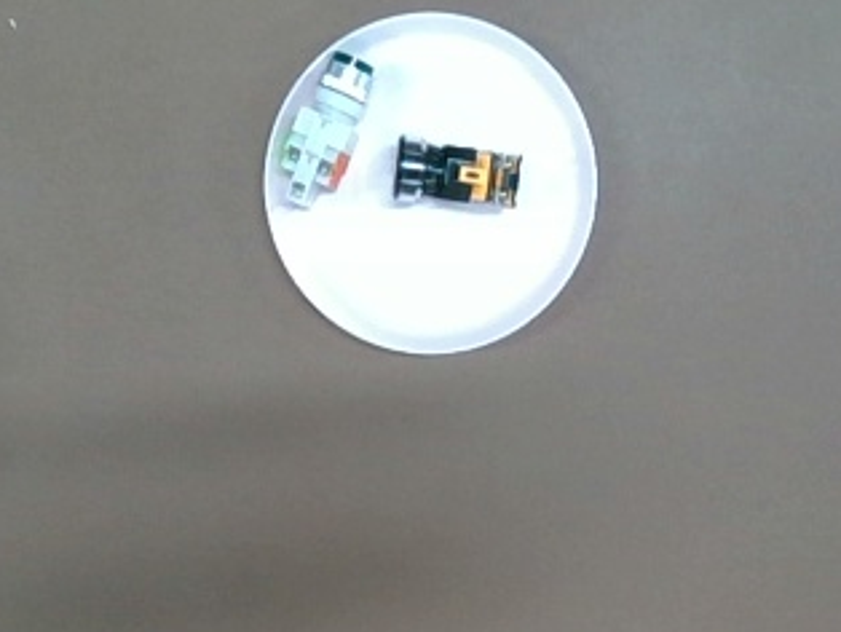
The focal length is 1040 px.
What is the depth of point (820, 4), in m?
0.565
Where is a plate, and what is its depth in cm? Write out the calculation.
Position in the image: (429, 274)
Edge pixels: (431, 14), (431, 352)
Apparent span = 352 - 14 = 338 px
Real span: about 18.5 cm
Distance = focal length * real span / apparent span = 1040 * 18.5 / 338 = 56.9 cm
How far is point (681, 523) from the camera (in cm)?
62.8
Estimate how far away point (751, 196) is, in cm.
58.7
